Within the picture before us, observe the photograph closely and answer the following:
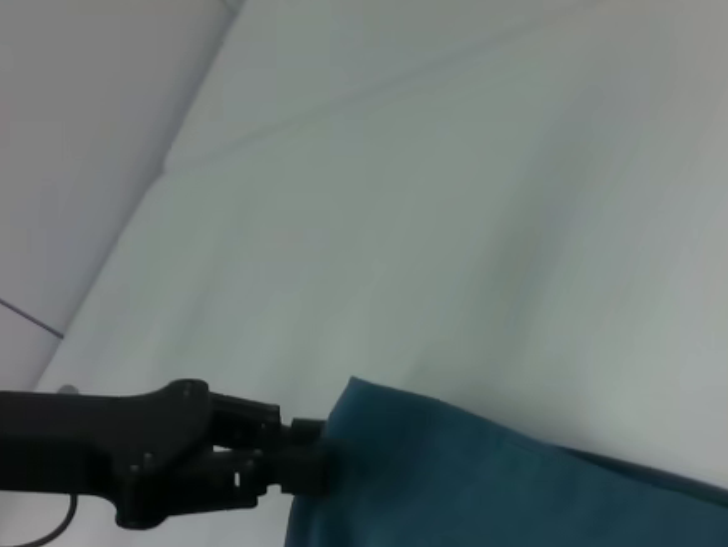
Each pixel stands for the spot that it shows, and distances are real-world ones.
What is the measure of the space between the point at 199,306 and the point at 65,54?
1.209ft

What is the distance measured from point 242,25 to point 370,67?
0.35 metres

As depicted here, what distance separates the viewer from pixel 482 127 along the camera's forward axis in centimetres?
54.8

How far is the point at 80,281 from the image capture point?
95.1 cm

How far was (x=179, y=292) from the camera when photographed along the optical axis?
762mm

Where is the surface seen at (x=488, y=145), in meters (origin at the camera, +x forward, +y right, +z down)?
(0.533, 0.065, -0.067)

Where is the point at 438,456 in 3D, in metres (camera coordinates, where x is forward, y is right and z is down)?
(0.411, 0.031, 0.075)

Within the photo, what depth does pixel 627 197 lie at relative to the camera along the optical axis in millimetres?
426

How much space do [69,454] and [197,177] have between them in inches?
19.82

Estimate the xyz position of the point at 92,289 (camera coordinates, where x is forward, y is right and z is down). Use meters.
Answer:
(0.937, -0.253, 0.015)

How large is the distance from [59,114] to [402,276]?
0.54 meters

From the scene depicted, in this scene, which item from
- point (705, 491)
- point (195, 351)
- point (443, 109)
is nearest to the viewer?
point (705, 491)

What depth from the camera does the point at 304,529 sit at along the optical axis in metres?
0.44

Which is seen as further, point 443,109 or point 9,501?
point 9,501

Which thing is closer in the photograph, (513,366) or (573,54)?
(513,366)

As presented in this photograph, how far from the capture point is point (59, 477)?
1.301 feet

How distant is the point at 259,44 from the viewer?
939 millimetres

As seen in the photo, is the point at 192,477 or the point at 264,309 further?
the point at 264,309

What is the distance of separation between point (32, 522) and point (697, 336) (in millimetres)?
548

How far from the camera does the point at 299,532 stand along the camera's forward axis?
0.44m

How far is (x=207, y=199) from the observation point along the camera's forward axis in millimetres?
824

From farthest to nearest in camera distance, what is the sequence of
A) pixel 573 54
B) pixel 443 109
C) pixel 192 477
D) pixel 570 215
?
pixel 443 109
pixel 573 54
pixel 570 215
pixel 192 477

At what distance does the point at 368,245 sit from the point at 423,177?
0.05m
